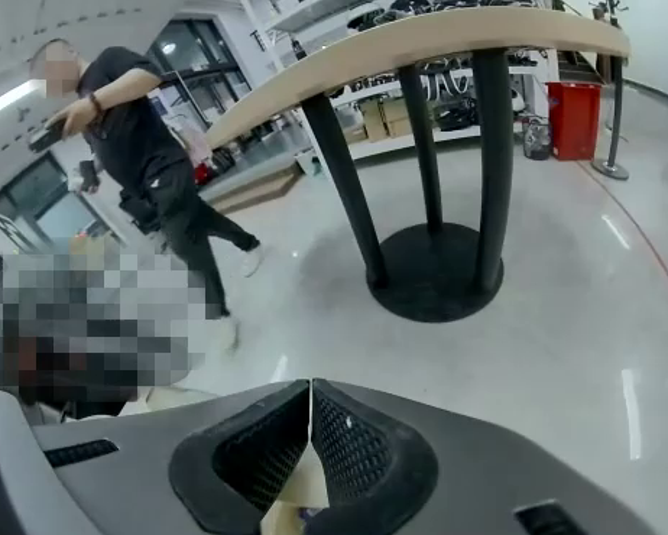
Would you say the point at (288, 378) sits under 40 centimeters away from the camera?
no
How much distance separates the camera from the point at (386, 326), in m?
0.787
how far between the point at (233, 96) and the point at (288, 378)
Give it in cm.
722.8
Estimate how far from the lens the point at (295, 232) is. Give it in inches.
60.5
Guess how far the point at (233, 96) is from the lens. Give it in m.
4.877
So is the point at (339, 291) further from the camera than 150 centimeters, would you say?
no
